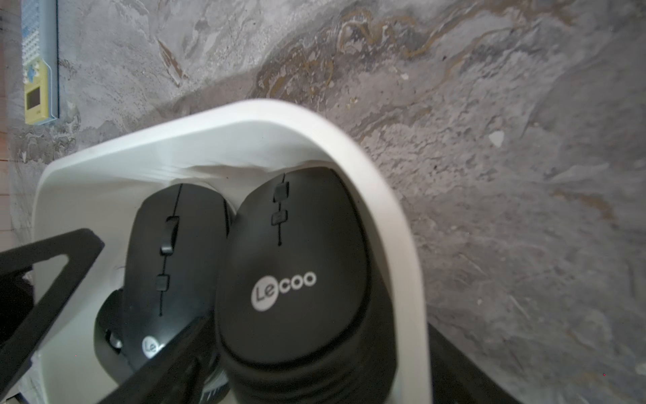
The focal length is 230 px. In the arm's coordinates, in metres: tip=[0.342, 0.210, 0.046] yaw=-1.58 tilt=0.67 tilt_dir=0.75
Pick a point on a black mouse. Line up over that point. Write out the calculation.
Black mouse: at (182, 219)
Spot straight below the gripper: (341, 297)
Gap right in the image ≈ -0.070 m
Gap up in the image ≈ 0.040 m
Image right, in the arm's axes = (cos(yaw), sin(yaw)) = (cos(-1.58), sin(-1.58)) = (-0.009, -1.000)
Image up, in the arm's axes = (-sin(yaw), cos(yaw)) = (1.000, -0.009)
Move = gap right × image right + gap up × image up = -0.070 × (-0.009, -1.000) + 0.040 × (1.000, -0.009) = (0.041, 0.070) m
Target = tip + move = (0.342, 0.210) + (0.041, 0.070) = (0.383, 0.280) m
Distance to move = √(0.041² + 0.070²) = 0.081 m
Lined up before moving (within 0.02 m)? 0.081 ≥ 0.02, so no
